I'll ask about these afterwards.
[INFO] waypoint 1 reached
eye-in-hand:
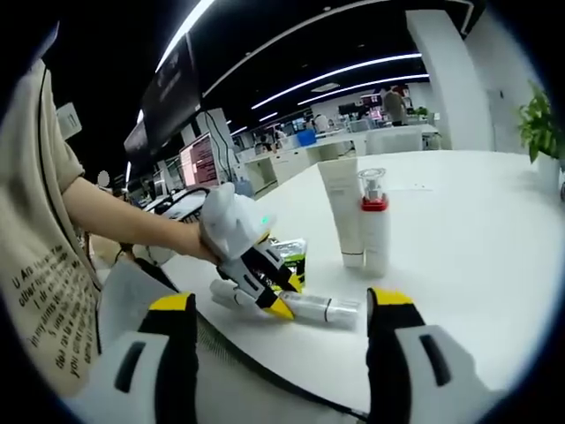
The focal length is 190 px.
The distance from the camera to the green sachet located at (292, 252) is 40 centimeters.
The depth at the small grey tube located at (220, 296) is 31 centimeters.
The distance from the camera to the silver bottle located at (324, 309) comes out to 21 centimeters.
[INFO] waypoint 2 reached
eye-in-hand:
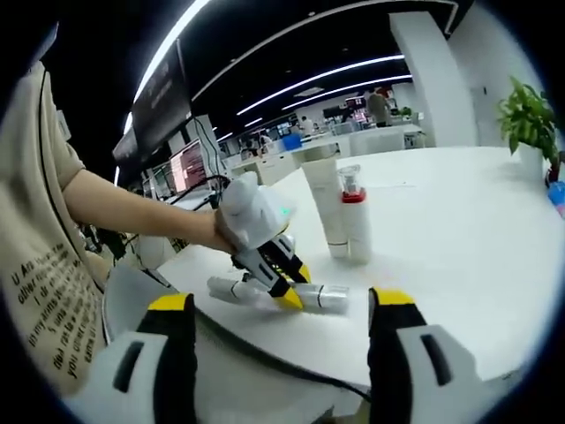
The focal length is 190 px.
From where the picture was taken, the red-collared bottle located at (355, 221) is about 27 centimeters away.
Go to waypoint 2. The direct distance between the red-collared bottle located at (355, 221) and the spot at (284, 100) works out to 559 centimeters.
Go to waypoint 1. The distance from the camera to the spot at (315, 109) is 499 centimeters.
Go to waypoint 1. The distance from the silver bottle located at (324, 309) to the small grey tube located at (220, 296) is 20 centimeters.
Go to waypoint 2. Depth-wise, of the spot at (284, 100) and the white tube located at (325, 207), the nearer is the white tube located at (325, 207).
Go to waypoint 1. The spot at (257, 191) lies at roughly 397 centimeters from the camera.
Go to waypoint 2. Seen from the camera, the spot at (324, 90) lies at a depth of 440 centimeters.
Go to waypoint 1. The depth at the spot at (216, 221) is 18 centimeters.
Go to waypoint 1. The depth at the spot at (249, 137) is 512 centimeters.
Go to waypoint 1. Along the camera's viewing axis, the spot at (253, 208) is 20 centimeters out.
